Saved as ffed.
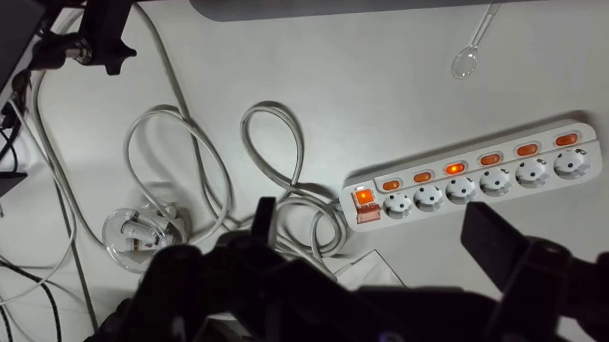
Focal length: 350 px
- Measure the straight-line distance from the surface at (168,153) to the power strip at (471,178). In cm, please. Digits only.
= 45.6
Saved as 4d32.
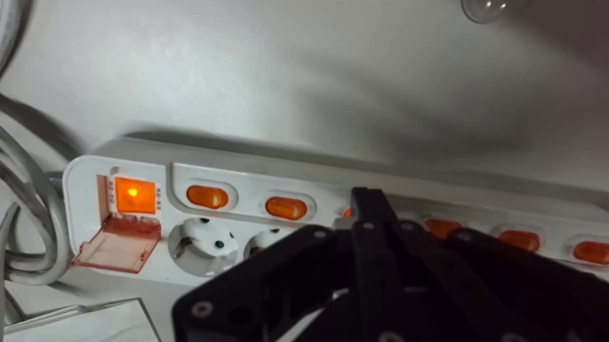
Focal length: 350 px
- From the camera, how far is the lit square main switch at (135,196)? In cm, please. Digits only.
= 18.7
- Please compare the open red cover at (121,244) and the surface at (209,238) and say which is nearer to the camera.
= open red cover at (121,244)
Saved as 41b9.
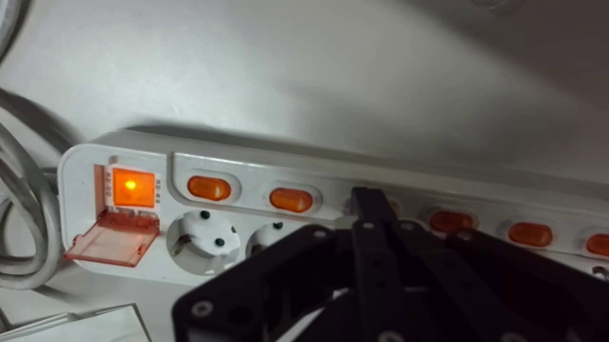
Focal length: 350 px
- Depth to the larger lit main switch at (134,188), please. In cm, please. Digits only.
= 18.1
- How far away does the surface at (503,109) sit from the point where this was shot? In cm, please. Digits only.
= 19.7
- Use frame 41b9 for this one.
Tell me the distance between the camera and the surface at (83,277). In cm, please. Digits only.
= 23.9
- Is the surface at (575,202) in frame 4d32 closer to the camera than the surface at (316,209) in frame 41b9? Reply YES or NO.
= NO
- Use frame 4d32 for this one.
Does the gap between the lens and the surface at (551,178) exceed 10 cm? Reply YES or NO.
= YES
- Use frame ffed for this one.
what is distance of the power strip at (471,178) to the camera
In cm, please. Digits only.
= 45.3
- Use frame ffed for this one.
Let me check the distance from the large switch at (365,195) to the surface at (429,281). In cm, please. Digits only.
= 18.9
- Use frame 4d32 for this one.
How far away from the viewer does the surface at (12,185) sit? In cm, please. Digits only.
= 18.3
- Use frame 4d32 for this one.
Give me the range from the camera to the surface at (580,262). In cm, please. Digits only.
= 19.3
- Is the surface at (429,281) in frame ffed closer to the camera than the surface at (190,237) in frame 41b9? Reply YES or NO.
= NO
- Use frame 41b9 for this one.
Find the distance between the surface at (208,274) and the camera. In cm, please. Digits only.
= 19.3
